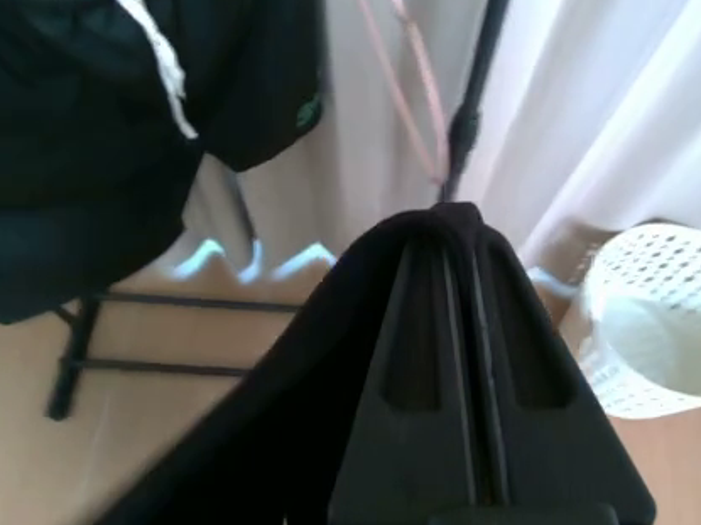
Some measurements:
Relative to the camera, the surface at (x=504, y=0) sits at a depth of 439 millimeters.
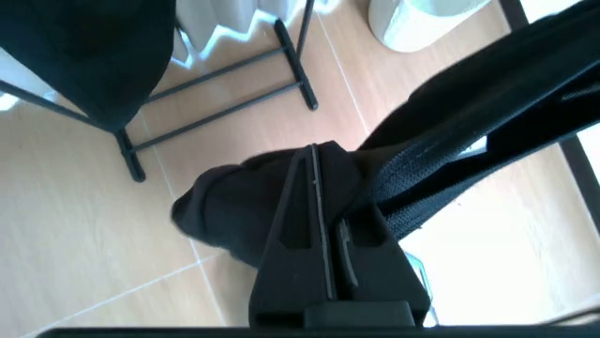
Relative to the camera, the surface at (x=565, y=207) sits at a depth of 1360 millimeters.
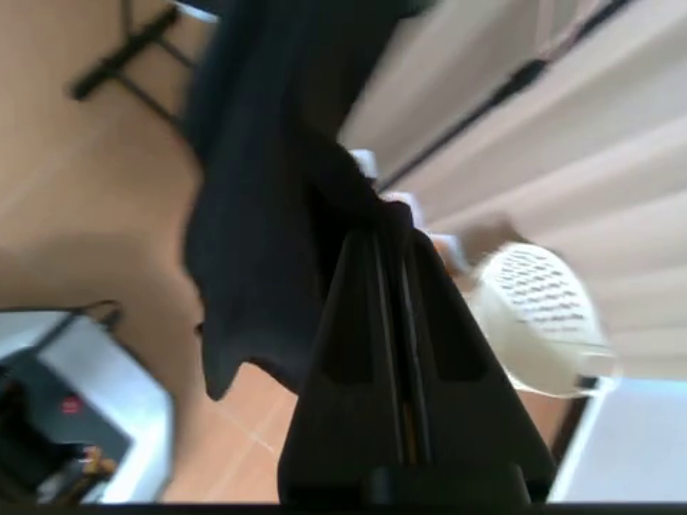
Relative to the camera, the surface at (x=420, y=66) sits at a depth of 1023 millimeters.
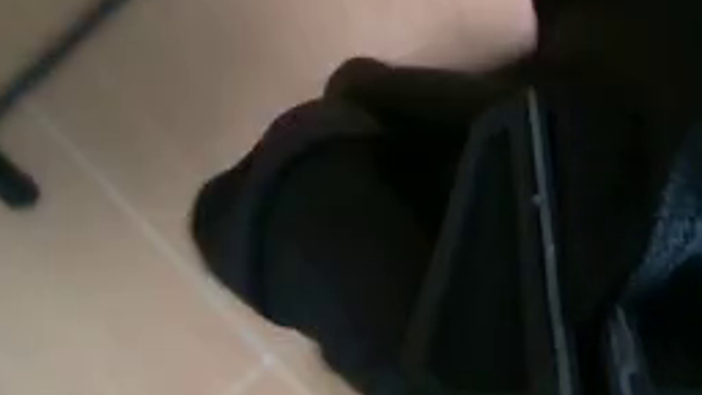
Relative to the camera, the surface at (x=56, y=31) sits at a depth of 1274 millimeters.
